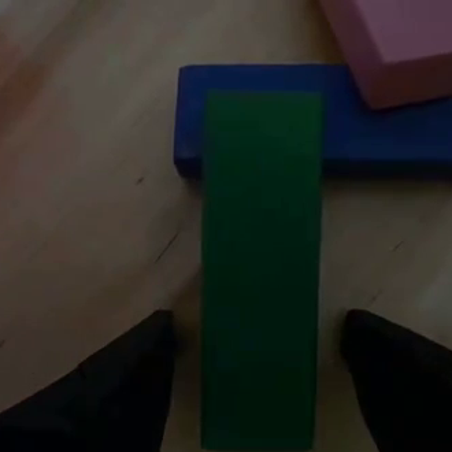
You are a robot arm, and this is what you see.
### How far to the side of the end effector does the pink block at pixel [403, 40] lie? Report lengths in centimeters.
Right: 2.7 cm

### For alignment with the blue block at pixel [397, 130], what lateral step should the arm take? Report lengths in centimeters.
Right: 3.1 cm

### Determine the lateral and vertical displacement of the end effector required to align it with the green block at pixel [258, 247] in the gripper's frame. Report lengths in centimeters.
Left: 0.2 cm, up: 2.5 cm

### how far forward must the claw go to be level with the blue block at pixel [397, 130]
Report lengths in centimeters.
Approx. 1.0 cm

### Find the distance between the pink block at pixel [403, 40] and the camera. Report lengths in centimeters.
Approx. 9.0 cm

